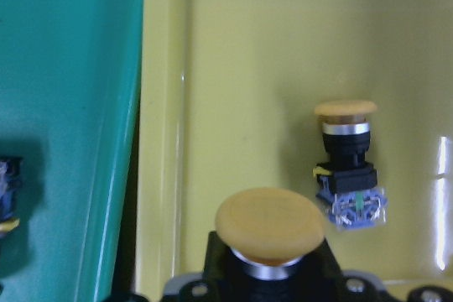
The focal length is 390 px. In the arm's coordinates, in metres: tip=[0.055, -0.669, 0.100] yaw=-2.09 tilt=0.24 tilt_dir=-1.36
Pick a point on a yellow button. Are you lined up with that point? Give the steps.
Yellow button: at (273, 225)
Spot straight below the gripper: (265, 254)
Error right in the image ≈ -0.001 m
Error up in the image ≈ 0.016 m
Image right, in the arm's axes = (cos(yaw), sin(yaw)) = (cos(-2.09), sin(-2.09)) = (-0.496, -0.868)
Image up, in the arm's axes = (-sin(yaw), cos(yaw)) = (0.868, -0.496)
Move = error right × image right + error up × image up = -0.001 × (-0.496, -0.868) + 0.016 × (0.868, -0.496) = (0.014, -0.007) m
New position = tip + move = (0.055, -0.669) + (0.014, -0.007) = (0.069, -0.676) m
Distance to move = √(0.014² + (-0.007)²) = 0.016 m
Lined up (within 0.02 m)? 0.016 < 0.02, so yes
